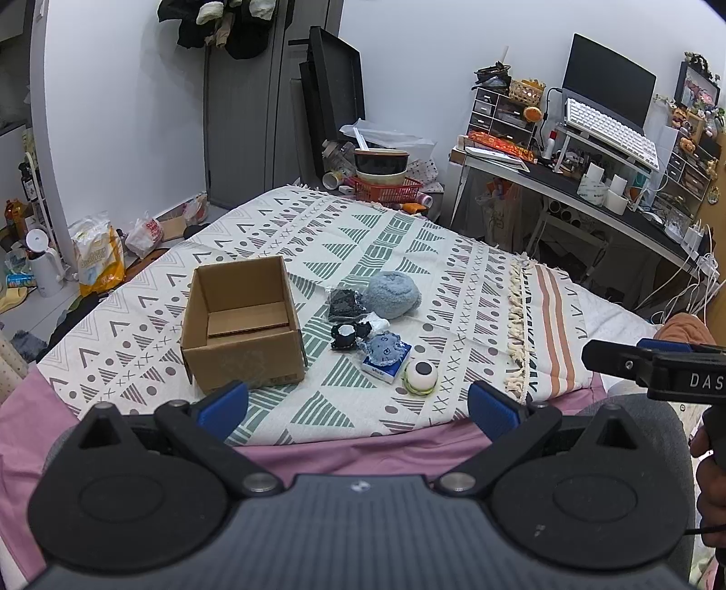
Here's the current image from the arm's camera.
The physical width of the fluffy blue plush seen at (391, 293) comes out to 91 mm.
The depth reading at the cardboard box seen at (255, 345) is 398 mm.
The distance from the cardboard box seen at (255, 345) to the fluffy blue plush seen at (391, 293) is 241 mm.
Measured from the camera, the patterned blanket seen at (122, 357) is 465 mm away.
